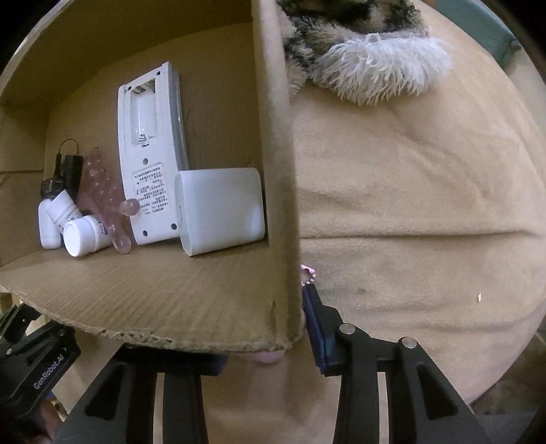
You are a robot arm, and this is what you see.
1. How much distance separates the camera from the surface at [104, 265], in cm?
From the lens, the surface at [104, 265] is about 8.9 cm away.
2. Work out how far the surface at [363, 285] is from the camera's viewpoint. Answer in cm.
The surface at [363, 285] appears at a camera distance of 11.7 cm.
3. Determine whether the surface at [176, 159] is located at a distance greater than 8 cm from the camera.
yes
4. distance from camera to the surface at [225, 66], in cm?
The distance from the camera to the surface at [225, 66] is 10.8 cm.
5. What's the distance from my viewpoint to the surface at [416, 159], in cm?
From the look of it, the surface at [416, 159] is 12.7 cm from the camera.
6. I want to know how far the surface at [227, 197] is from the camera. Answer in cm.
Relative to the camera, the surface at [227, 197] sits at a depth of 9.8 cm.
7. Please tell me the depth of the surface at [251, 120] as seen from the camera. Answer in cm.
Seen from the camera, the surface at [251, 120] lies at a depth of 11.6 cm.
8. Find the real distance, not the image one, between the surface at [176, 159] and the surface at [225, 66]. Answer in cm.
In the real scene, the surface at [176, 159] and the surface at [225, 66] are separated by 7.7 cm, point to point.
